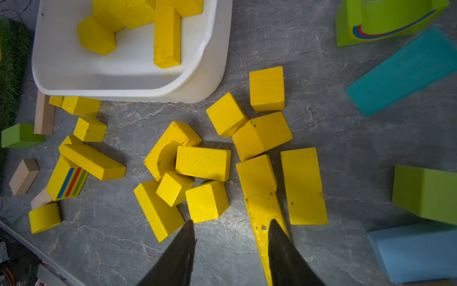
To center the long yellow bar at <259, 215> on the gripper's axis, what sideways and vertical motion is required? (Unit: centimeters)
2.7 to the right, then 3.8 down
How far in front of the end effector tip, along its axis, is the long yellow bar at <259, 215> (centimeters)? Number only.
4.2
